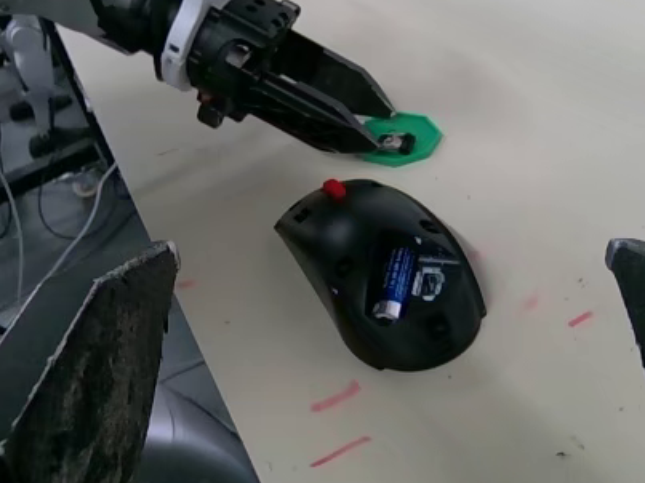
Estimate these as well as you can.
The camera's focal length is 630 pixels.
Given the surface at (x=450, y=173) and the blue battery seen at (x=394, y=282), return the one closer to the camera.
I'd say the blue battery seen at (x=394, y=282).

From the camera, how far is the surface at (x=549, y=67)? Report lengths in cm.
I'd estimate 37.5 centimetres.

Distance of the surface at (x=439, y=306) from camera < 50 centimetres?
yes

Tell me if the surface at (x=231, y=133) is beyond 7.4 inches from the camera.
yes

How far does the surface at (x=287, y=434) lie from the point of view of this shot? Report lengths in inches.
Somewhere near 8.8 inches.

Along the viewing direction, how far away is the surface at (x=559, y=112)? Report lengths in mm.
About 340 millimetres.

